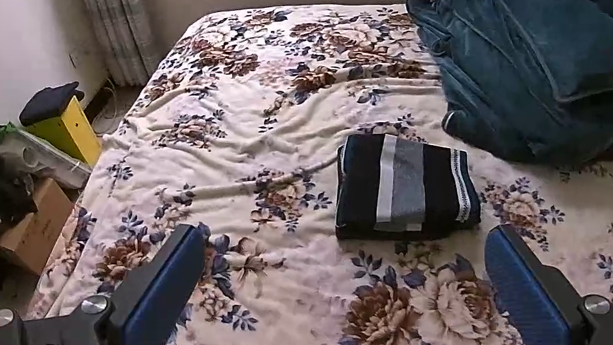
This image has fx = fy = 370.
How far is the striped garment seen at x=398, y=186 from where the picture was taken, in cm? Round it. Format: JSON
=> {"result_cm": 71}
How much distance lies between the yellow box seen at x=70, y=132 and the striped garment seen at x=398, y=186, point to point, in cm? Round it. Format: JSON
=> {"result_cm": 138}
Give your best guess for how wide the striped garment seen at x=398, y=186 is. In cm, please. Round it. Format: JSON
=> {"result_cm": 28}
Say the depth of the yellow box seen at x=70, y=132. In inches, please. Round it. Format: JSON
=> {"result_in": 50}
